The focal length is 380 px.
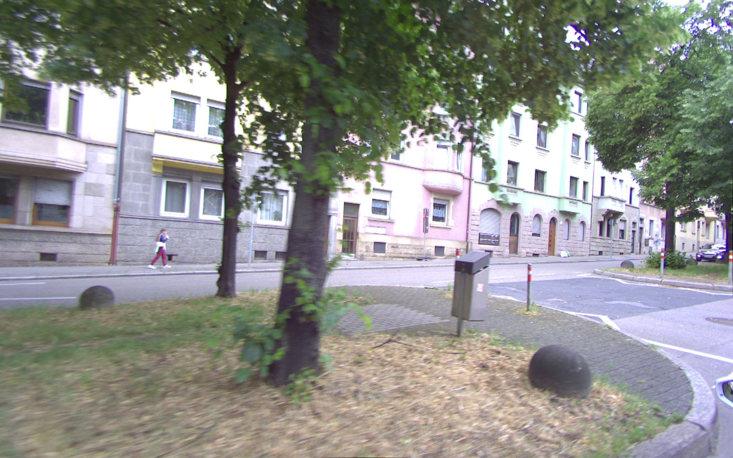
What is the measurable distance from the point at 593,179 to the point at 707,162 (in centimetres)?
2002

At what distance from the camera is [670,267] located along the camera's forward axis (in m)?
14.7

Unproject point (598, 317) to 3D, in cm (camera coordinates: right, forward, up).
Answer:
(410, 672, -147)

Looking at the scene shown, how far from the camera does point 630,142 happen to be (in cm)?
1740

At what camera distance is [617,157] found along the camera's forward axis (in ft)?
61.1

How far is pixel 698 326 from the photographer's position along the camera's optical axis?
6.25m

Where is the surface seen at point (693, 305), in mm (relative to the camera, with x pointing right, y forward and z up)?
(6912, 8019, -1524)

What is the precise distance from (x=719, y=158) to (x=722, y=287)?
4900 mm

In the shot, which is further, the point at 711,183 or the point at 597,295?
the point at 711,183

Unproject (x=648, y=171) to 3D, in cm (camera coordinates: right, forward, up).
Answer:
(1111, 1497, 232)

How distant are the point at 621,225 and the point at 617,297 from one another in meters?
32.5

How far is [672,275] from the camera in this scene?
1251 centimetres

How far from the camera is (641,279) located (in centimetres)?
1271

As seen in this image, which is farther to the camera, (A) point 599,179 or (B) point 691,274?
(A) point 599,179

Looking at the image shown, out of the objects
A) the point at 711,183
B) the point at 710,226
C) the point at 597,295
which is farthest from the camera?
the point at 710,226

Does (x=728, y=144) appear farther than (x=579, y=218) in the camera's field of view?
No

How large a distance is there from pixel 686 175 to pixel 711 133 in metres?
1.64

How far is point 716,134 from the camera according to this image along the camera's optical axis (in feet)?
46.4

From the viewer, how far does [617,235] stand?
35285 mm

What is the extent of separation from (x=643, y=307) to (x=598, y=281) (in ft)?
13.5

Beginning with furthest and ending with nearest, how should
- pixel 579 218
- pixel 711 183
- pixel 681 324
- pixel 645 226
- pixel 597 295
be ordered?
1. pixel 645 226
2. pixel 579 218
3. pixel 711 183
4. pixel 597 295
5. pixel 681 324

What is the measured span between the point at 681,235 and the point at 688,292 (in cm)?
4550

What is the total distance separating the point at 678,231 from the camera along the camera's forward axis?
44.3 m
